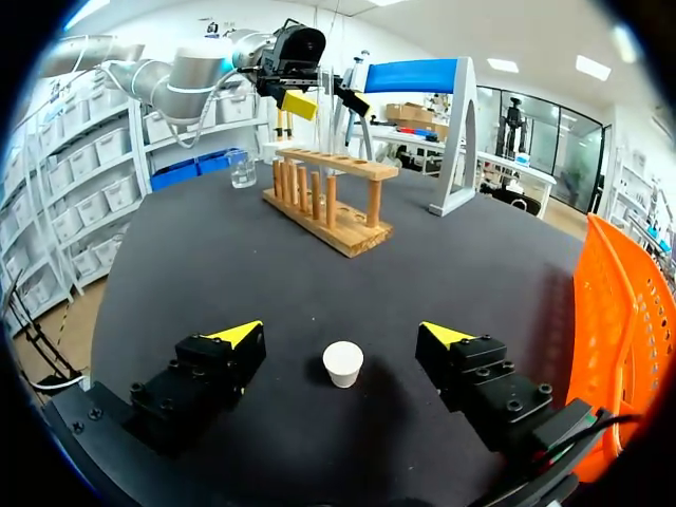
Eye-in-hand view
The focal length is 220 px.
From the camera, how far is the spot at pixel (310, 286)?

The distance between the camera and the spot at pixel (310, 286) comes out to 0.6 ft.

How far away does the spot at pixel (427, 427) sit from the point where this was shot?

The spot at pixel (427, 427) is at a depth of 0.3 ft.

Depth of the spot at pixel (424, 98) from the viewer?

The estimated depth of the spot at pixel (424, 98) from the camera is 11.5 ft.

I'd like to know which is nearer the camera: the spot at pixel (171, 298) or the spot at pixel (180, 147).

Between the spot at pixel (171, 298) and the spot at pixel (180, 147), the one closer to the camera is the spot at pixel (171, 298).

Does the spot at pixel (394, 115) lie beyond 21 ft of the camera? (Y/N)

N.

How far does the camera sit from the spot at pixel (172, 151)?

The spot at pixel (172, 151) sits 5.2 ft from the camera.

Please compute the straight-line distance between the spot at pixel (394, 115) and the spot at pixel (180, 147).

As the crow flies, the spot at pixel (394, 115) to the spot at pixel (180, 147) is 9.6 ft.

